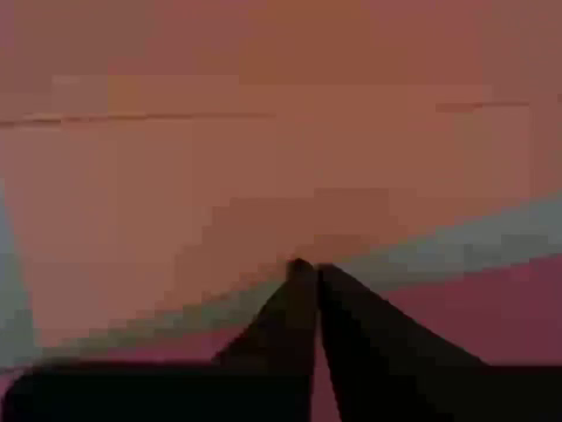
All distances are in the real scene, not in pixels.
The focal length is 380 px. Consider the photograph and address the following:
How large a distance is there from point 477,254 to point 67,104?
13.8 centimetres

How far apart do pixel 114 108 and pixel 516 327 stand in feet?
0.472

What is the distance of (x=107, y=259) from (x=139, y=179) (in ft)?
0.087

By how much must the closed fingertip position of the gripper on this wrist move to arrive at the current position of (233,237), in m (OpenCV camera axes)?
(-0.025, -0.012, 0.009)

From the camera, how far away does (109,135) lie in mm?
119

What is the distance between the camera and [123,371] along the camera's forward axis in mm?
34

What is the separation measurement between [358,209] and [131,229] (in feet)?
0.235

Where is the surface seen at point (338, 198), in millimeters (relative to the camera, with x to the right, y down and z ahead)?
(18, -4, 121)

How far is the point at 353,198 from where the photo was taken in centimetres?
12.1

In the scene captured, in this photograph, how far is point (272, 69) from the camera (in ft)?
0.407

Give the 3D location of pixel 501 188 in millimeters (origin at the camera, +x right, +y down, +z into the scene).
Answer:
(72, -7, 123)

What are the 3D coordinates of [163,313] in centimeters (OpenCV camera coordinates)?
(-3.6, 3.2, 11.6)

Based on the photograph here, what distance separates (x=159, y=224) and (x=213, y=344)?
40 millimetres

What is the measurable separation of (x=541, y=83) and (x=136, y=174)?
0.138 metres

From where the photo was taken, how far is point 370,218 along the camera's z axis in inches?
4.77

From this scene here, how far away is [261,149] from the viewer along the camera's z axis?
0.121m

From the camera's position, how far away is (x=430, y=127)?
125 mm

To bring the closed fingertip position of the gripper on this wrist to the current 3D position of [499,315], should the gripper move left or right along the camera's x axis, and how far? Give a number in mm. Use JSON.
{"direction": "right", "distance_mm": 59}

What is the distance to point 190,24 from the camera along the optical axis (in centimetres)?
12.4

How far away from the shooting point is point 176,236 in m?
0.118

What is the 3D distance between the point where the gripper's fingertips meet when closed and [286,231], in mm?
19
